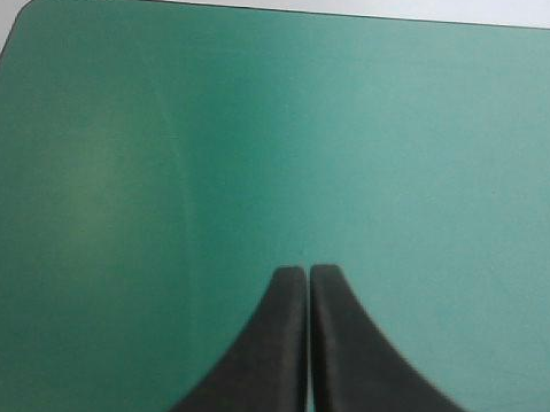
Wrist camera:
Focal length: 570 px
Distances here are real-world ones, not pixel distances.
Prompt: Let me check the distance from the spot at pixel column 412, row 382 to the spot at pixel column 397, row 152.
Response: That's roughly 34cm.

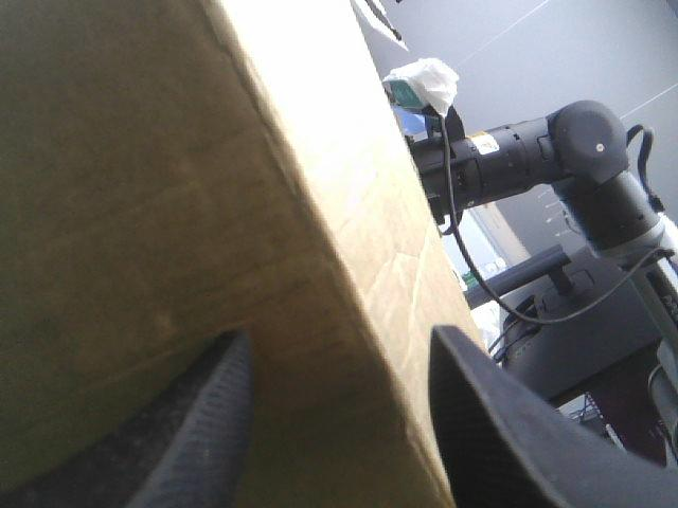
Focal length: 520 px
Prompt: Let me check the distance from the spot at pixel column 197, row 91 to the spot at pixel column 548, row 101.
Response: That's roughly 361cm.

